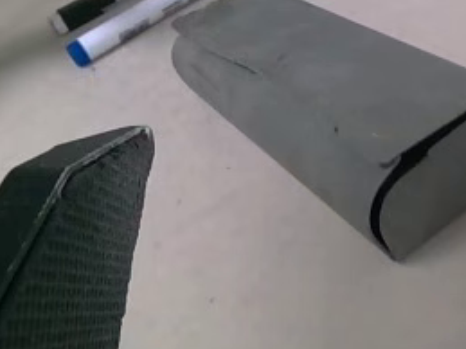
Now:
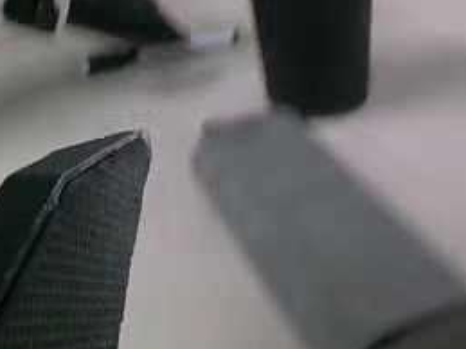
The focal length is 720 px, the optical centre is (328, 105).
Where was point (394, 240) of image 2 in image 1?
[396, 61]
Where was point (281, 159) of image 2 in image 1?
[261, 28]
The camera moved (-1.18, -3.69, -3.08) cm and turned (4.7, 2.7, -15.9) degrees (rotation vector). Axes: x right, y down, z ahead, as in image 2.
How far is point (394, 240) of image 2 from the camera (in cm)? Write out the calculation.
In image 1: (396, 61)
Lens distortion: small
With the camera's turn undone = (396, 61) rotated by (-4.7, -2.7, 15.9) degrees = (364, 135)
Parallax in y = 135 - 240 = -105 px
Pixels from centre = 135 - 105 = 30 px
Depth = (focal length * move down - pixels from centre * move ahead) / parallax = (720 * (-3.69) - 30 * (-3.08)) / (-105) = (-2656.8 - (-92.4)) / (-105) = -2564.4 / (-105) = 24.4 cm
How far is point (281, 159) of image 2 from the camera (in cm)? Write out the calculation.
In image 1: (261, 28)
Lens distortion: small
With the camera's turn undone = (261, 28) rotated by (-4.7, -2.7, 15.9) degrees = (243, 66)
Parallax in y = 66 - 159 = -93 px
Pixels from centre = 66 - 105 = -39 px
Depth = (focal length * move down - pixels from centre * move ahead) / parallax = (720 * (-3.69) - (-39) * (-3.08)) / (-93) = (-2656.8 - 120.12) / (-93) = -2776.92 / (-93) = 29.9 cm
